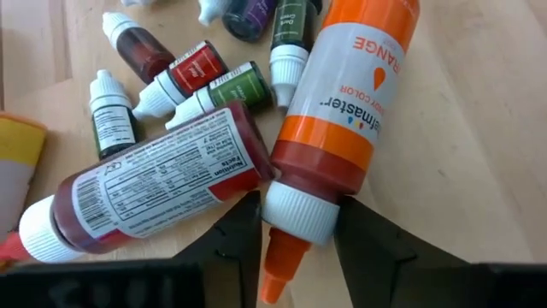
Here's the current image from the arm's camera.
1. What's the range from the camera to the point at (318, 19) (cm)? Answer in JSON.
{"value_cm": 13.0}
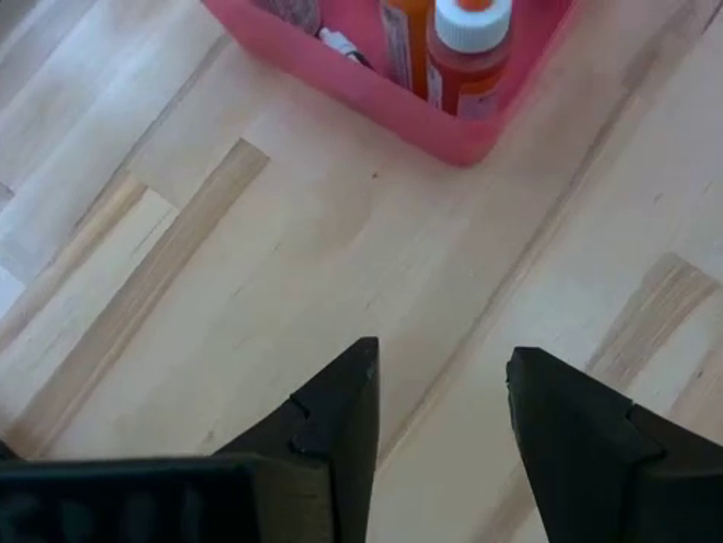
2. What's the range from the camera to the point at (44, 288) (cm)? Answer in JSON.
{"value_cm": 27.9}
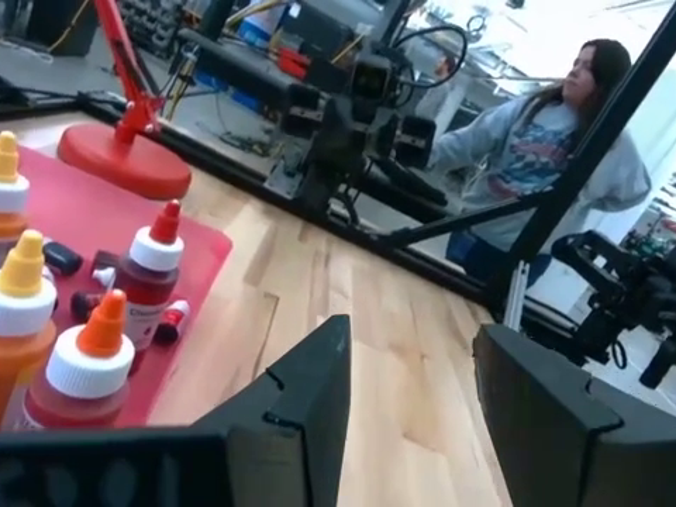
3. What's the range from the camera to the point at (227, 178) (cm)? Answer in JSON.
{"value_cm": 51.1}
